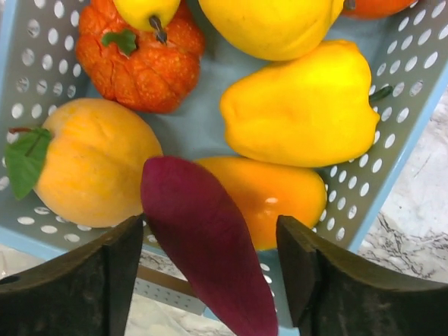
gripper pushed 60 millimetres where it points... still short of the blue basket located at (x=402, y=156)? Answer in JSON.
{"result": false}
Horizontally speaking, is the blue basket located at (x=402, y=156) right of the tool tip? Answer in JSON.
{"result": true}
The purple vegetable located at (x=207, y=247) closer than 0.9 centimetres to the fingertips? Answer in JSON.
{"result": false}
